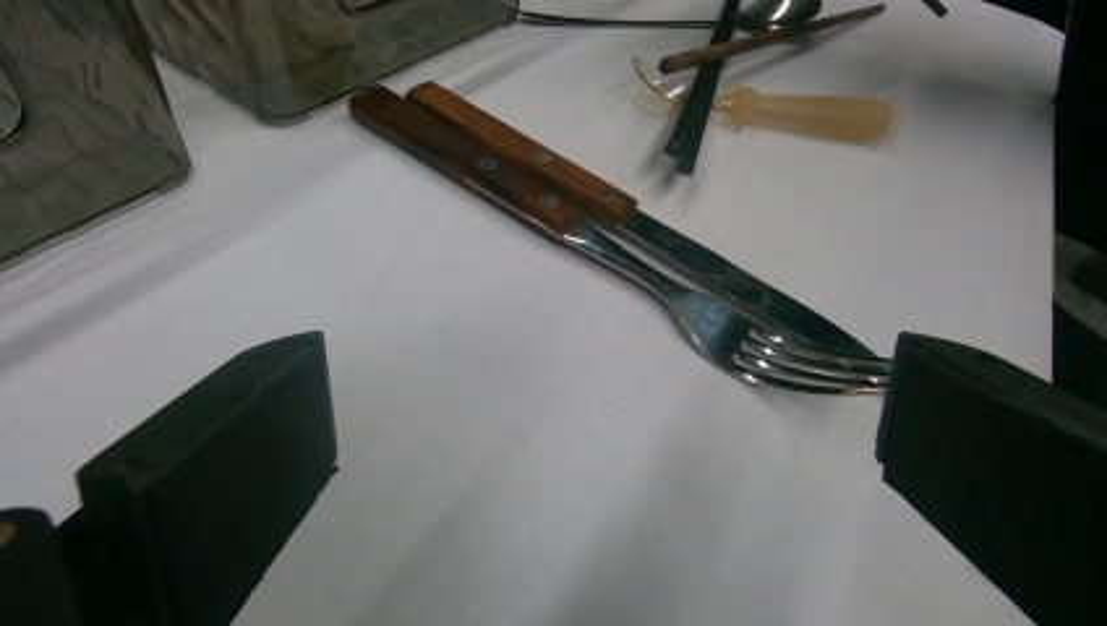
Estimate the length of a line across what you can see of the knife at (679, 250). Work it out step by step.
Actual size ~ 18.0 cm
Edge pixels: (413, 89), (855, 357)
Size in pixels = sqrt((855 - 413)**2 + (357 - 89)**2) = 517 px
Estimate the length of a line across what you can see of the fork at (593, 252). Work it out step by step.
Actual size ~ 19.0 cm
Edge pixels: (351, 109), (832, 393)
Size in pixels = sqrt((832 - 351)**2 + (393 - 109)**2) = 559 px
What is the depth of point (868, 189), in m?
0.243
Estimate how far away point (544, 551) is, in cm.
12.7
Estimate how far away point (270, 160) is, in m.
0.194
